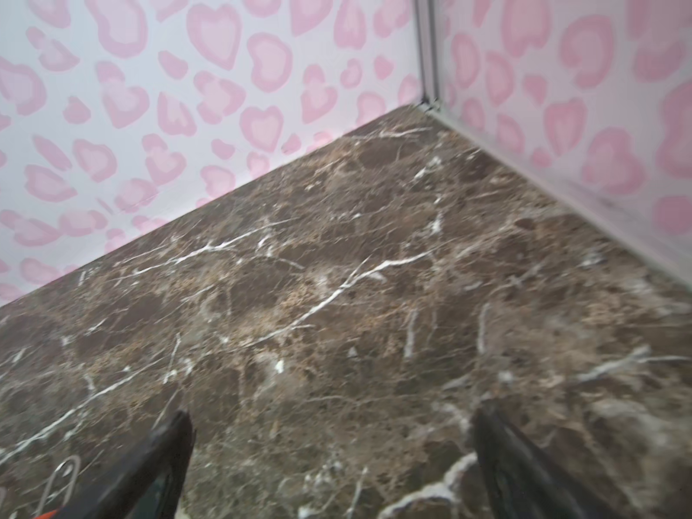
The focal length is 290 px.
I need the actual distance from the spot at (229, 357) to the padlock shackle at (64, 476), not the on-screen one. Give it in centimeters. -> Approximately 17.6cm.
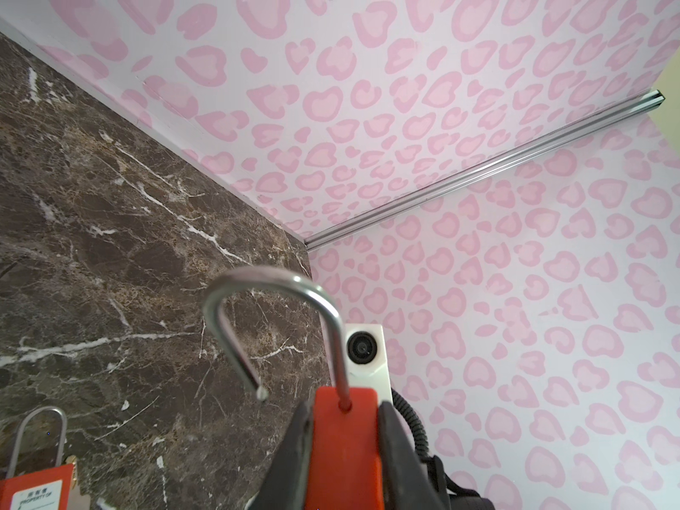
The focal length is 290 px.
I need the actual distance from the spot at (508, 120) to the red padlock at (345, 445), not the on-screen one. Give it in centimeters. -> Approximately 78.3cm.
